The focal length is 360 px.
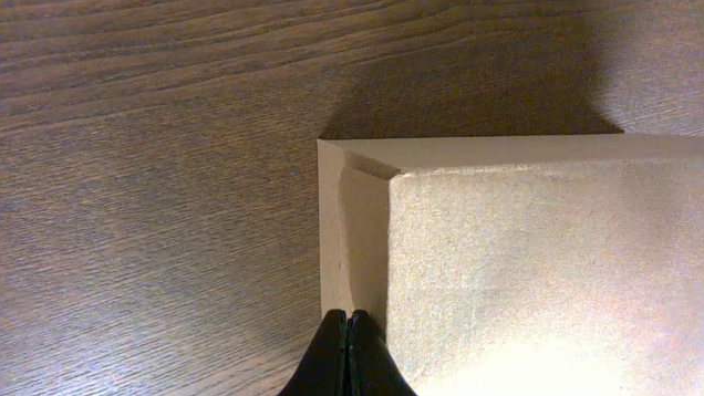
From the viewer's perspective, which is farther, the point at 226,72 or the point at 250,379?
the point at 250,379

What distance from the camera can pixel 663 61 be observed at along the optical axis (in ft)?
0.703

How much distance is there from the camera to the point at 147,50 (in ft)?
0.485

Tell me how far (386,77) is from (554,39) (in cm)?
9.8

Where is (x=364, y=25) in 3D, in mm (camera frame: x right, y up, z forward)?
(6, 80, 167)

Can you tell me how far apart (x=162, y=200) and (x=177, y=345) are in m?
0.074

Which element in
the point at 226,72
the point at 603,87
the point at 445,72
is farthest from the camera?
the point at 603,87

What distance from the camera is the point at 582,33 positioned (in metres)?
0.196

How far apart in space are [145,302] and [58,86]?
0.100m

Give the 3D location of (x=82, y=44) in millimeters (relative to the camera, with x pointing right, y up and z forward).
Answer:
(-107, 61, 142)

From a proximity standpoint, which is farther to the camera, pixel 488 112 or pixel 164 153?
pixel 488 112

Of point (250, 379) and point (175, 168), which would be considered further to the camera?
point (250, 379)

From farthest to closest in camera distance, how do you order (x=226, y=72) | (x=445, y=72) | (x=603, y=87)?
(x=603, y=87) > (x=445, y=72) > (x=226, y=72)

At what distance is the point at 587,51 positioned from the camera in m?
0.199

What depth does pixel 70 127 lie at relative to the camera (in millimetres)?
147

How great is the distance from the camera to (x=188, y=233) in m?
0.167

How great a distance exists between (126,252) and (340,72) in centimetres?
12.8

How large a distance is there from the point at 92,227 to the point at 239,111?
0.082 metres

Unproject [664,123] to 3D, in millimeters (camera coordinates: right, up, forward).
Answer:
(199, 47, 225)

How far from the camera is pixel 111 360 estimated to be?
0.561 ft

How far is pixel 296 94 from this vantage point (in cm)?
16.6

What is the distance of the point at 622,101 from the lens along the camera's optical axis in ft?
0.699
